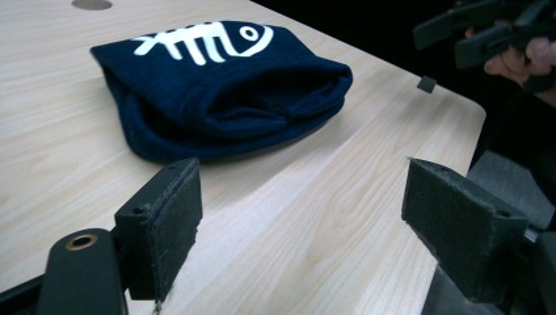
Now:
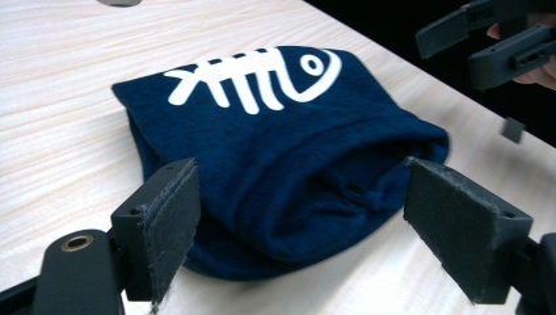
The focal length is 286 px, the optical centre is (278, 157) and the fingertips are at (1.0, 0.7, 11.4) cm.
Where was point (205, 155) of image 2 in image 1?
[161, 81]
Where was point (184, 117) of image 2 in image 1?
[145, 61]
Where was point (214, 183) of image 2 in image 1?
[168, 98]
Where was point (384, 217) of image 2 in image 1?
[303, 127]
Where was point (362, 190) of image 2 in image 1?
[283, 106]
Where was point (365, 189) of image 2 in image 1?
[285, 105]
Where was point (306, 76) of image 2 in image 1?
[244, 41]
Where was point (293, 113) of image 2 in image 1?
[232, 61]
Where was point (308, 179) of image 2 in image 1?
[236, 86]
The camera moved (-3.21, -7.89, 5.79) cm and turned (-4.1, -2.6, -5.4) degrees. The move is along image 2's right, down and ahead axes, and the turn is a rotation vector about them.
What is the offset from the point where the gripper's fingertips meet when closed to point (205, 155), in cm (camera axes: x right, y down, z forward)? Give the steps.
In image 1: (161, 81)
Lens distortion: small
With the camera's turn undone = (161, 81) rotated by (4.1, 2.6, 5.4) degrees = (182, 50)
Disparity in y = 50 − 155 = -105 px
Pixels from centre = 50 − 157 = -107 px
Depth = (focal length × move down − pixels from centre × move ahead) ÷ disparity = (286 × (-7.89) − (-107) × 5.79) ÷ (-105) = (-2256.54 − (-619.53)) ÷ (-105) = -1637.01 ÷ (-105) = 15.6 cm
Right of the camera = (x − centre x) × depth ÷ focal length = (205 − 278) × 15.6 ÷ 286 = -4.0 cm
Down from the camera = (y − centre y) × depth ÷ focal length = (155 − 157) × 15.6 ÷ 286 = -0.1 cm
From the fingertips = (right, down, depth) − fingertips = (-4.0, -0.1, 15.6) − (1.0, 0.7, 11.4) = (-5.0, -0.8, 4.2) cm
Between the fingers? no
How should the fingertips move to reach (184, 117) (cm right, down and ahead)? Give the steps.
In image 1: (145, 61)
Lens distortion: small
With the camera's turn undone = (145, 61) rotated by (4.1, 2.6, 5.4) degrees = (168, 28)
Disparity in y = 28 − 117 = -89 px
Pixels from centre = 28 − 157 = -129 px
Depth = (focal length × move down − pixels from centre × move ahead) ÷ disparity = (286 × (-7.89) − (-129) × 5.79) ÷ (-89) = (-2256.54 − (-746.91)) ÷ (-89) = -1509.63 ÷ (-89) = 17.0 cm
Right of the camera = (x − centre x) × depth ÷ focal length = (184 − 278) × 17.0 ÷ 286 = -5.6 cm
Down from the camera = (y − centre y) × depth ÷ focal length = (117 − 157) × 17.0 ÷ 286 = -2.4 cm
From the fingertips = (right, down, depth) − fingertips = (-5.6, -2.4, 17.0) − (1.0, 0.7, 11.4) = (-6.6, -3.1, 5.6) cm
Between the fingers? no
